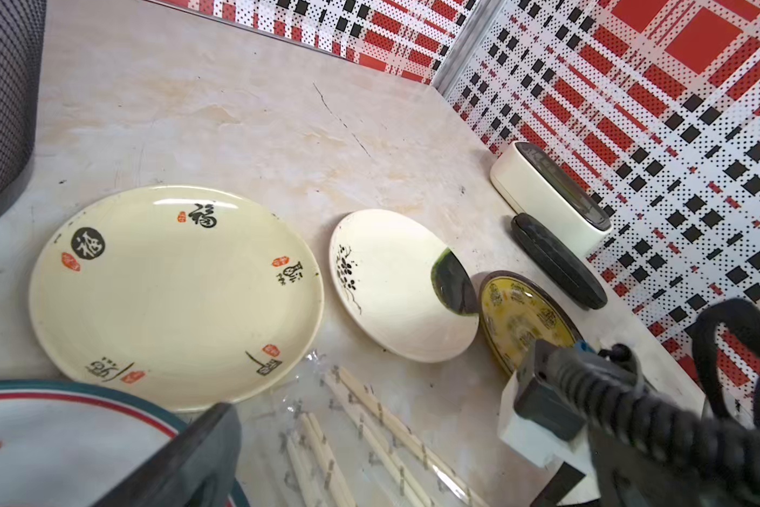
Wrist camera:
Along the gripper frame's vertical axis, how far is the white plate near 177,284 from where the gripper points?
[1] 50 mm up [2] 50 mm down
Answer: [2] 50 mm down
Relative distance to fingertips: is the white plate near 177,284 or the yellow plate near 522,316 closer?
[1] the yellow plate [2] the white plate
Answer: [2] the white plate
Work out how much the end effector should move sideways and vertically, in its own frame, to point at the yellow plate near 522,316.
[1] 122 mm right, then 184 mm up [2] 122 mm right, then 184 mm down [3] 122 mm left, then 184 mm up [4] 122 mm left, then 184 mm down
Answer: [2] 122 mm right, then 184 mm down
